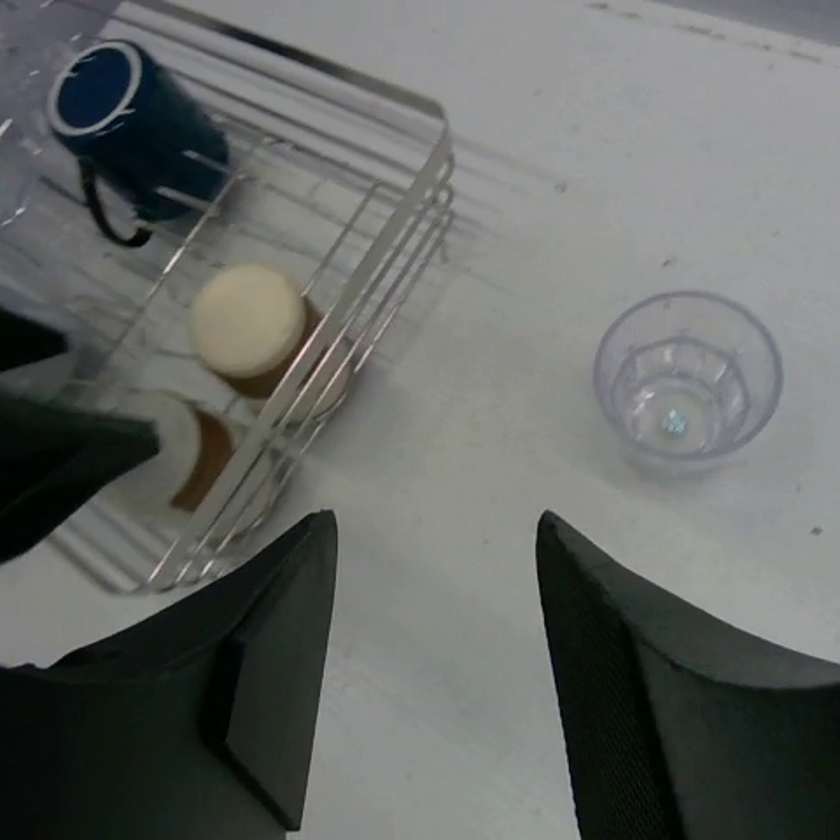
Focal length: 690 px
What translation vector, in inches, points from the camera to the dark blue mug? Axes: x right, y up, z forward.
-7.5, 7.3, 16.6
